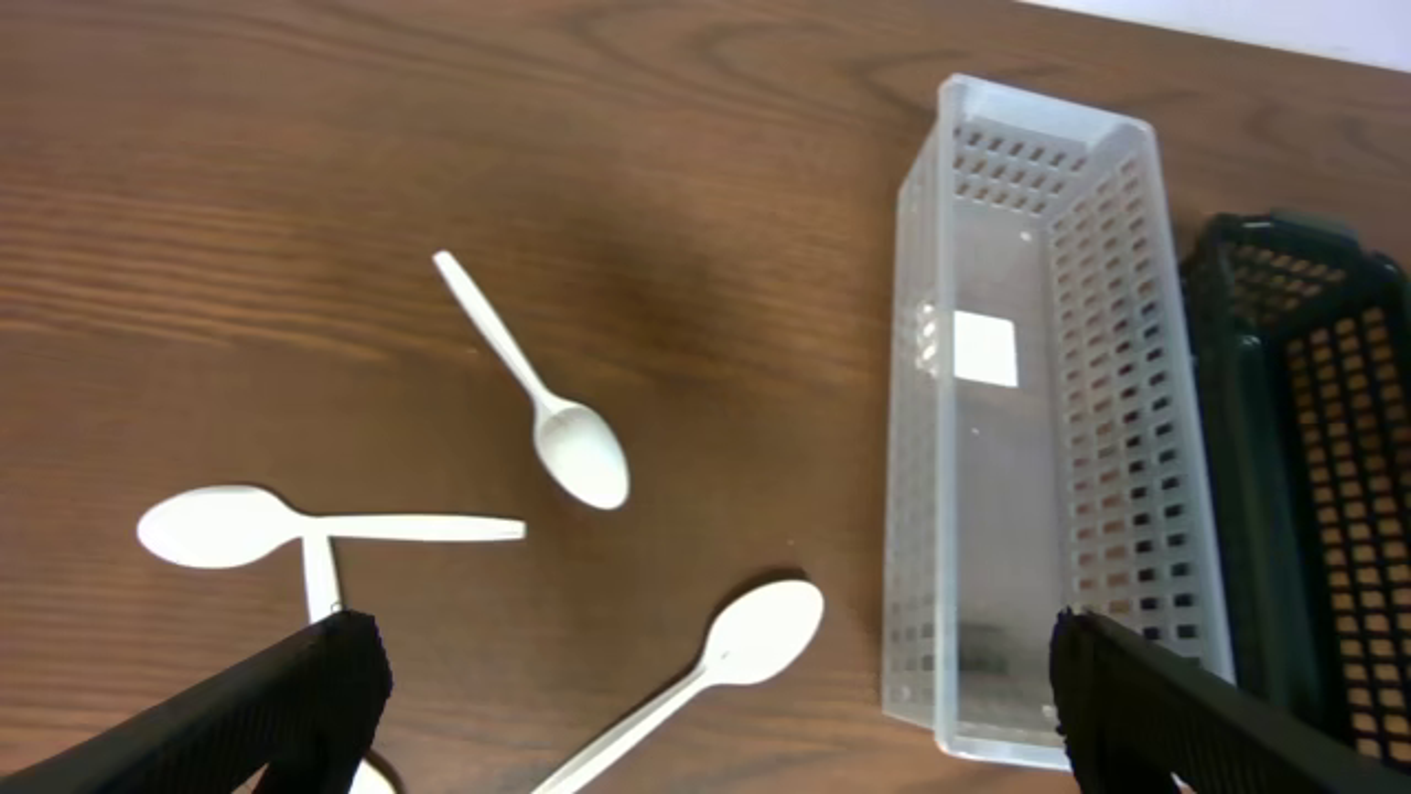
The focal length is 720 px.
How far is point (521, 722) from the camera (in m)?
0.319
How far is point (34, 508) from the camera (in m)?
0.314
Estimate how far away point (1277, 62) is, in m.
0.594
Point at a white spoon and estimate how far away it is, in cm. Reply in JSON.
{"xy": [217, 526], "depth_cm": 32.3}
